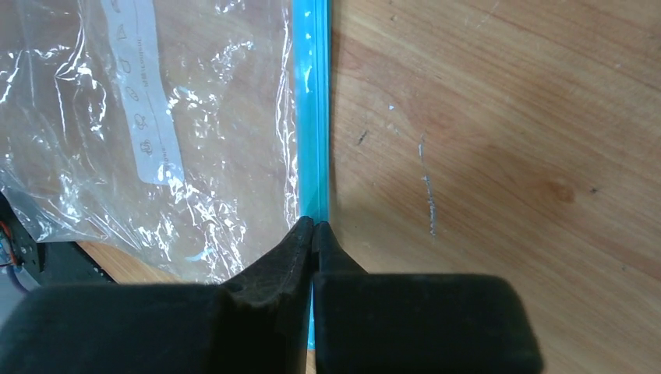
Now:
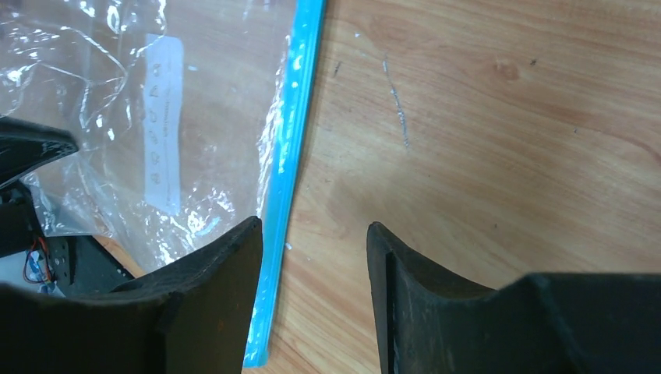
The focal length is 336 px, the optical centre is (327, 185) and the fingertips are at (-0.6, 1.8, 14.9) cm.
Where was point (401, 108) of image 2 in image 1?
[433, 197]
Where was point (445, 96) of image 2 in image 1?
[485, 198]
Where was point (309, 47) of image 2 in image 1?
[322, 98]
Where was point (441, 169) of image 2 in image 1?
[467, 266]
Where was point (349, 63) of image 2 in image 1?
[378, 135]
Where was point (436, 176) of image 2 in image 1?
[460, 271]
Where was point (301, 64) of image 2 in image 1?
[315, 121]
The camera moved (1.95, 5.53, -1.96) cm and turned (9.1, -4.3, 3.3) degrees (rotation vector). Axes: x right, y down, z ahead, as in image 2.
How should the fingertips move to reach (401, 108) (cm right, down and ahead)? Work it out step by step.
Match in image 1: (433, 197)
Lens distortion: small
Corrected for the turn = (433, 197) rotated by (-9.1, 4.3, -3.3) degrees = (466, 245)
Shift in y = 245 - 108 = 137 px
Pixels from centre = 245 - 185 = 60 px
Depth = (focal length · move down - pixels from centre · move ahead) / shift = (336 · 5.53 - 60 · (-1.96)) / 137 = (1858.08 - (-117.6)) / 137 = 1975.68 / 137 = 14.4 cm
Right of the camera = (x - centre x) · depth / focal length = (401 - 327) · 14.4 / 336 = 3.2 cm
Down from the camera = (y - centre y) · depth / focal length = (108 - 185) · 14.4 / 336 = -3.3 cm
From the fingertips = (right, down, depth) - fingertips = (3.2, -3.3, 14.4) - (-0.6, 1.8, 14.9) = (3.8, -5.1, -0.5) cm
Is that point where the fingertips would close? no
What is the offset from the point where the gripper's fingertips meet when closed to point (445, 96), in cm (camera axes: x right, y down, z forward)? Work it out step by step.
Match in image 1: (485, 198)
Lens distortion: small
Corrected for the turn = (485, 198) rotated by (-9.1, 4.3, -3.3) degrees = (522, 243)
Shift in y = 243 - 96 = 147 px
Pixels from centre = 243 - 185 = 58 px
Depth = (focal length · move down - pixels from centre · move ahead) / shift = (336 · 5.53 - 58 · (-1.96)) / 147 = (1858.08 - (-113.68)) / 147 = 1971.76 / 147 = 13.4 cm
Right of the camera = (x - centre x) · depth / focal length = (445 - 327) · 13.4 / 336 = 4.7 cm
Down from the camera = (y - centre y) · depth / focal length = (96 - 185) · 13.4 / 336 = -3.5 cm
From the fingertips = (right, down, depth) - fingertips = (4.7, -3.5, 13.4) - (-0.6, 1.8, 14.9) = (5.3, -5.3, -1.5) cm
Is that point where the fingertips would close? no
